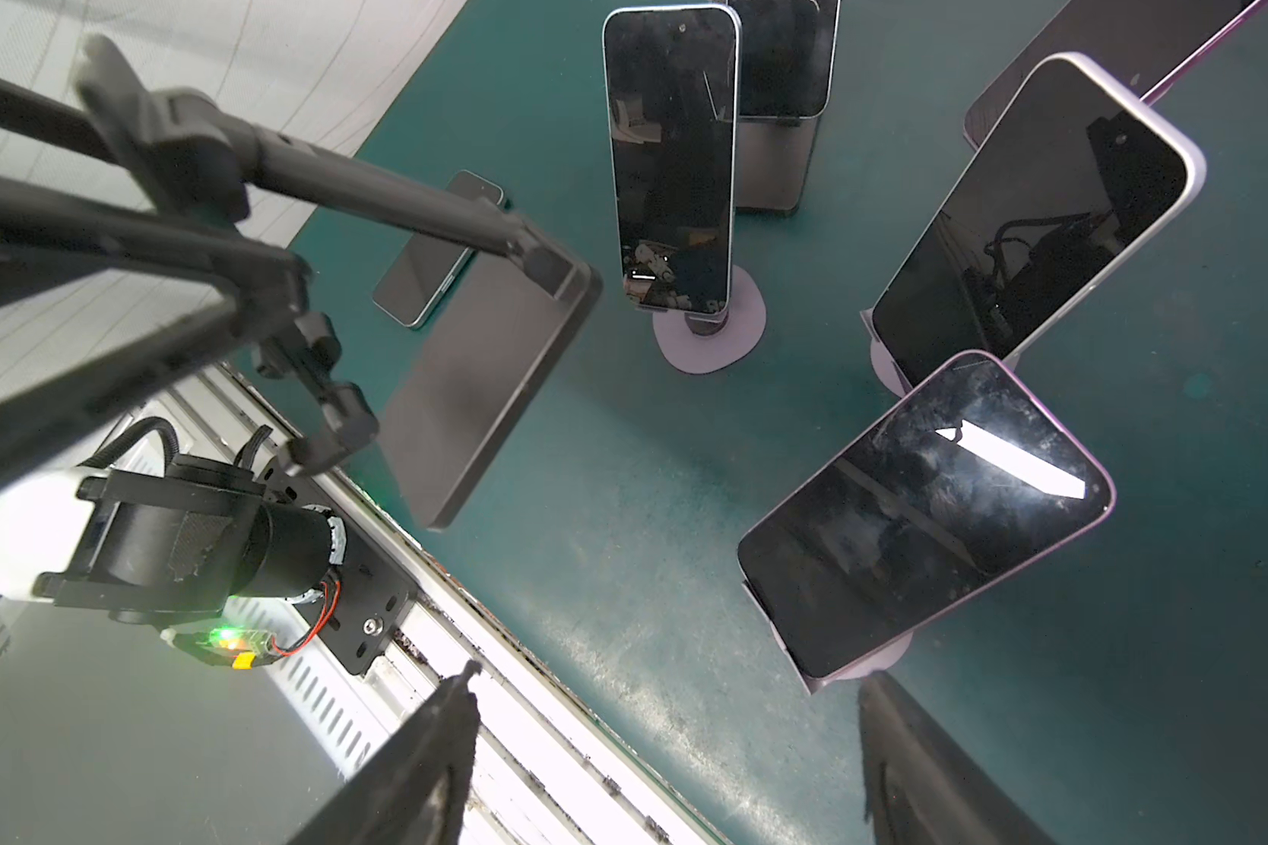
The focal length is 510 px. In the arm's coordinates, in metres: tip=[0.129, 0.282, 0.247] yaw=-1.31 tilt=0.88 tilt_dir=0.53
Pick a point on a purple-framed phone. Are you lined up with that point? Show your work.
Purple-framed phone: pixel (1145, 19)
Where the gripper would land, going straight down: (782, 645)
Offset right in the image ~ 0.207 m
Offset up in the image ~ 0.269 m
Image right, in the arm's axes = (cos(yaw), sin(yaw)) = (cos(-1.31), sin(-1.31)) = (0.258, -0.966)
Image up, in the arm's axes = (-sin(yaw), cos(yaw)) = (0.966, 0.258)
Move = offset right * image right + offset up * image up = 0.207 * (0.258, -0.966) + 0.269 * (0.966, 0.258) = (0.313, -0.131) m
New position = tip + move = (0.129, 0.282) + (0.313, -0.131) = (0.442, 0.151) m
Distance to move = sqrt(0.313**2 + (-0.131)**2) = 0.339 m
Lined up (within 0.02 m)? 0.339 >= 0.02, so no
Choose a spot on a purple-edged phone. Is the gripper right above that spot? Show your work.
Purple-edged phone: pixel (963, 488)
Where the gripper would land, going straight down: (782, 645)
Offset right in the image ~ 0.083 m
Offset up in the image ~ 0.056 m
Image right, in the arm's axes = (cos(yaw), sin(yaw)) = (cos(-1.31), sin(-1.31)) = (0.258, -0.966)
Image up, in the arm's axes = (-sin(yaw), cos(yaw)) = (0.966, 0.258)
Move = offset right * image right + offset up * image up = 0.083 * (0.258, -0.966) + 0.056 * (0.966, 0.258) = (0.076, -0.066) m
New position = tip + move = (0.129, 0.282) + (0.076, -0.066) = (0.205, 0.216) m
Distance to move = sqrt(0.076**2 + (-0.066)**2) = 0.101 m
Lined up (within 0.02 m)? 0.101 >= 0.02, so no
